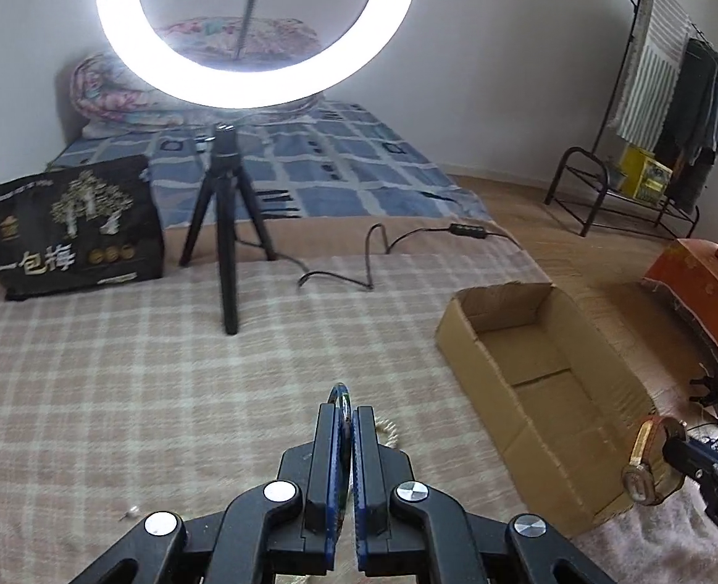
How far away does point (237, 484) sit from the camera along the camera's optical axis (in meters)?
0.248

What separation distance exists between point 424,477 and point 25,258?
0.479m

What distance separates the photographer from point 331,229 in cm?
54.9

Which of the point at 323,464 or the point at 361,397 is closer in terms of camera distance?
the point at 323,464

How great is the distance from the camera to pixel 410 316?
43.4 cm

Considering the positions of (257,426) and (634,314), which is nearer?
(257,426)

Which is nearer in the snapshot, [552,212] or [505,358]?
[505,358]

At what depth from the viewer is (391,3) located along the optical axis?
0.819 ft

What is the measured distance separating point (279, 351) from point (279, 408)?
2.55 inches

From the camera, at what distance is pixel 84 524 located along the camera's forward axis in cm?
18.5

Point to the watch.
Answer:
[647,461]

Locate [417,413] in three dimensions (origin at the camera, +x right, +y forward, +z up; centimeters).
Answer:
(5.4, 32.9, -10.9)

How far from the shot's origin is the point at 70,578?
5.84 inches

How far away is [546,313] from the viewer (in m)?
0.437

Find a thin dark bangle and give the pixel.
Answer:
[340,395]

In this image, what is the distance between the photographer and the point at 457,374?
14.32 inches

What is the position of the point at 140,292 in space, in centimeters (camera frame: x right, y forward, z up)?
(-24.8, 38.4, 0.3)

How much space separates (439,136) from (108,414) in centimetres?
180.2

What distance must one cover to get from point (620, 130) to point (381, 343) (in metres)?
1.890
